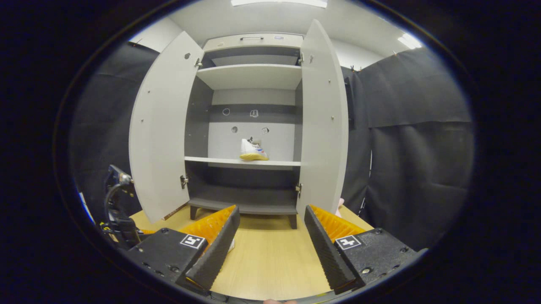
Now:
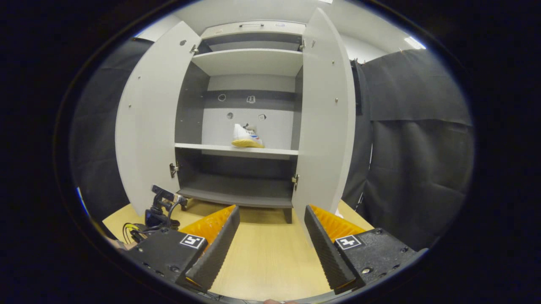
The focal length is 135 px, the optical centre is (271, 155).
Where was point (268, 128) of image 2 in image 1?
[271, 141]
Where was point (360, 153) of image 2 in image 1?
[360, 159]
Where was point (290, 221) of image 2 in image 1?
[295, 227]
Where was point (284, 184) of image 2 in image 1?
[288, 193]
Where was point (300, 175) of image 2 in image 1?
[303, 184]
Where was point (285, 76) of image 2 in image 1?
[285, 89]
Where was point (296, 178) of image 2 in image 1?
[299, 187]
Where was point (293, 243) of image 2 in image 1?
[299, 247]
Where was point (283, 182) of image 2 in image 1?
[287, 191]
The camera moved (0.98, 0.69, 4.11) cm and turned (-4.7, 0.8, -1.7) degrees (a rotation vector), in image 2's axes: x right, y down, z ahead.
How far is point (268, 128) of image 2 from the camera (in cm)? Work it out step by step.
Same point in image 1: (271, 141)
Lens distortion: small
With the camera's turn undone = (271, 141) rotated by (4.7, -0.8, 1.7) degrees = (270, 130)
Shift in x = 270 - 268 = 2 px, too small to triangulate
Estimated depth ≈ 67.6 cm
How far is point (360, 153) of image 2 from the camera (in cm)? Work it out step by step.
Same point in image 1: (360, 159)
Lens distortion: too large to triangulate
Estimated depth ≈ 93.3 cm
